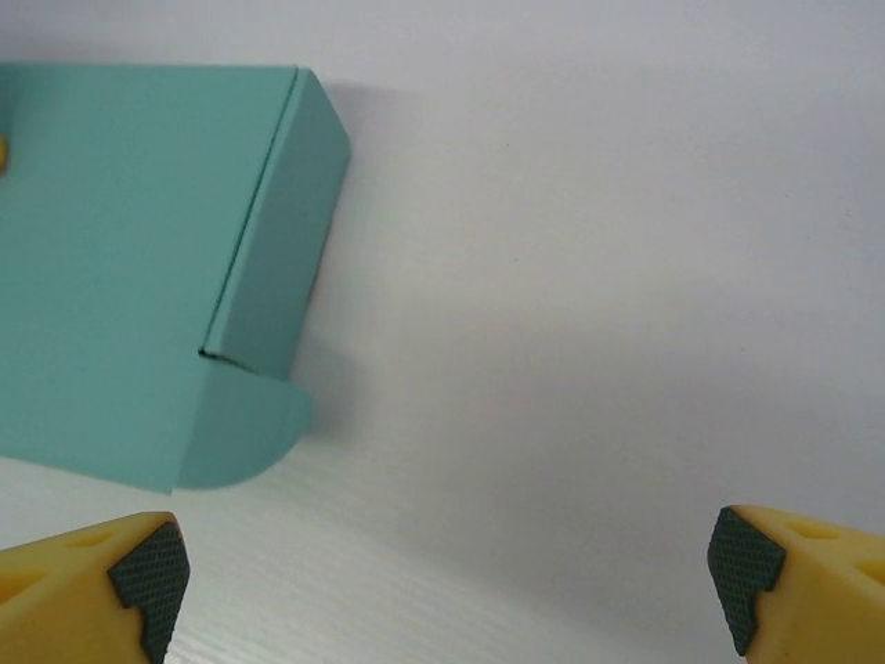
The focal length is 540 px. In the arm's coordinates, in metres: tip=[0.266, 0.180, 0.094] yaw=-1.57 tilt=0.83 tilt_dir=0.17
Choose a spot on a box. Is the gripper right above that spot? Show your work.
Box: at (125, 249)
Going straight down, the gripper lands at: (496, 534)
Offset right in the picture ≈ -0.100 m
Offset up in the picture ≈ 0.078 m
Picture right, in the arm's axes = (cos(yaw), sin(yaw)) = (cos(-1.57), sin(-1.57)) = (0.001, -1.000)
Picture up, in the arm's axes = (-sin(yaw), cos(yaw)) = (1.000, 0.001)
Move = offset right × picture right + offset up × picture up = -0.100 × (0.001, -1.000) + 0.078 × (1.000, 0.001) = (0.078, 0.100) m
Target = tip + move = (0.266, 0.180) + (0.078, 0.100) = (0.344, 0.280) m
Length of the move = √(0.078² + 0.100²) = 0.127 m
Lined up (within 0.02 m)? 0.127 ≥ 0.02, so no
